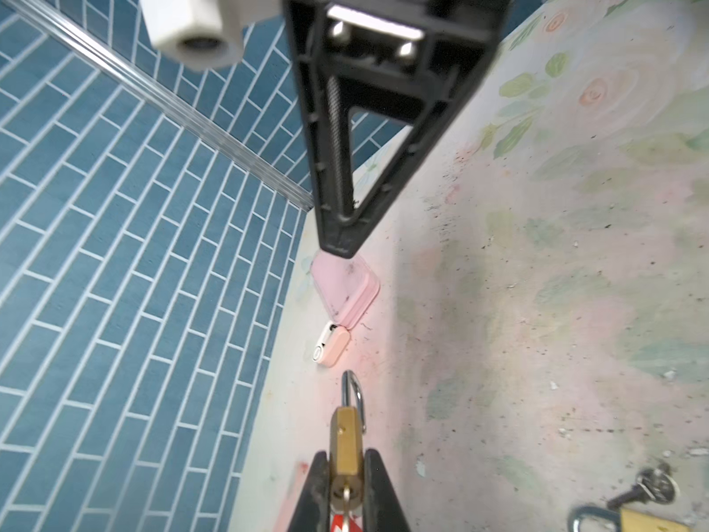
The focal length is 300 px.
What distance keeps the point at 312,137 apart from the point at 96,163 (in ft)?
2.187

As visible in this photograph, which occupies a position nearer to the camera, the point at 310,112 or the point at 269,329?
the point at 310,112

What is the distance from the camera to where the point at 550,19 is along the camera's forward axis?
0.418 meters

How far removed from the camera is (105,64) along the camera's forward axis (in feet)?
2.042

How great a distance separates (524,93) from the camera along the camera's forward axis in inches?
15.46

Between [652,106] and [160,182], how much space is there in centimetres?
75.0

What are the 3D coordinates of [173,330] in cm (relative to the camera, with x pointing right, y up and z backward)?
(-34.6, -11.6, -55.0)

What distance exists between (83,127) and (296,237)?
467mm

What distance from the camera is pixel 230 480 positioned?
53.2 cm

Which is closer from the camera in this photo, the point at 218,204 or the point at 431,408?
the point at 431,408

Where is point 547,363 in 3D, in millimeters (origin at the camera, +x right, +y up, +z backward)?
(153, -73, -237)

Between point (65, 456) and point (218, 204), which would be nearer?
point (65, 456)

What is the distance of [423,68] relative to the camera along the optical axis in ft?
0.302

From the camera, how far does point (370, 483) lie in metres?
0.072

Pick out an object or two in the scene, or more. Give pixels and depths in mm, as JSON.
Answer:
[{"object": "small brass padlock", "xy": [347, 440], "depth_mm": 83}, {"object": "silver key", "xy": [346, 500], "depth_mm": 73}]

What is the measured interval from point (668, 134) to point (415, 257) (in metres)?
0.245

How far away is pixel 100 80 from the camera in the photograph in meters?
0.619

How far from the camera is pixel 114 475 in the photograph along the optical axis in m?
0.430
